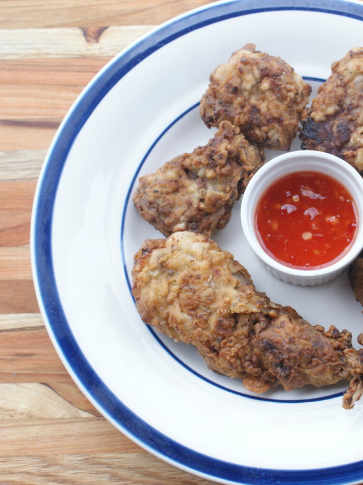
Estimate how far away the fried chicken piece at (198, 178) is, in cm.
57.0
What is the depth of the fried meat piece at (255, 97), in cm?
58.5
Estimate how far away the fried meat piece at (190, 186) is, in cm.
57.0
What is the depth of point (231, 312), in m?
0.524
